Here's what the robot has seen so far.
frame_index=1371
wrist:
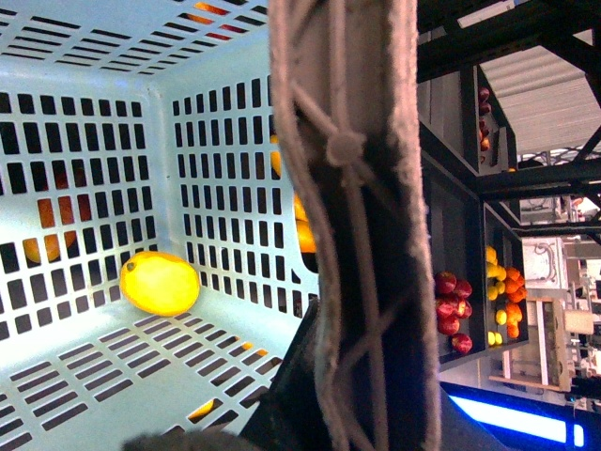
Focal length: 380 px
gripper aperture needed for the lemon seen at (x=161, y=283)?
Roughly 7 centimeters.
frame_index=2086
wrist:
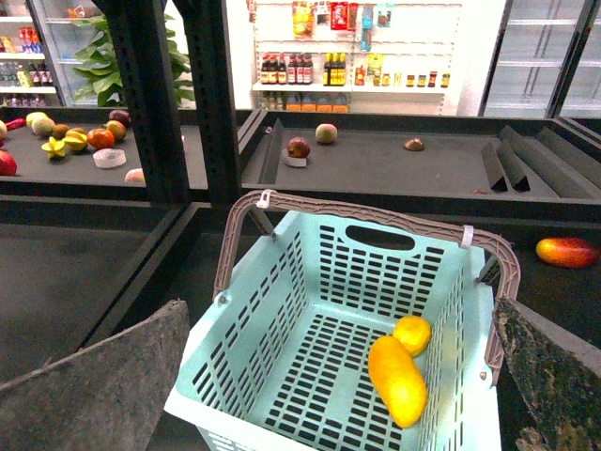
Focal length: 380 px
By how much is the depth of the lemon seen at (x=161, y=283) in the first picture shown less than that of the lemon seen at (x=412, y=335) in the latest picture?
25 centimeters.
